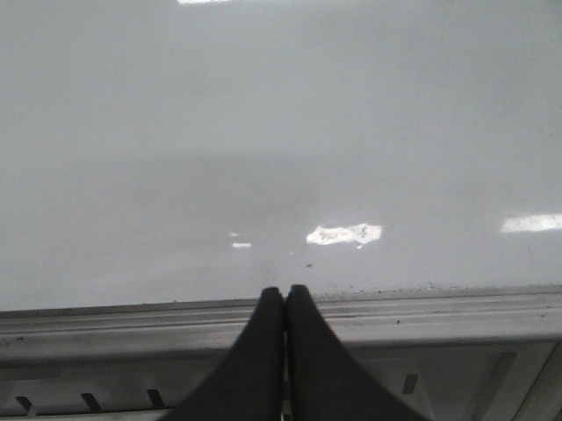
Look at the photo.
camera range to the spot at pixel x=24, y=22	0.17 metres
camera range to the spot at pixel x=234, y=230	0.17 metres
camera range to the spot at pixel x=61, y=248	0.17 metres
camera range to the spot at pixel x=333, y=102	0.17 metres
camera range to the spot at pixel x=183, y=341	0.16 metres
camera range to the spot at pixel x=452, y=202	0.17 metres
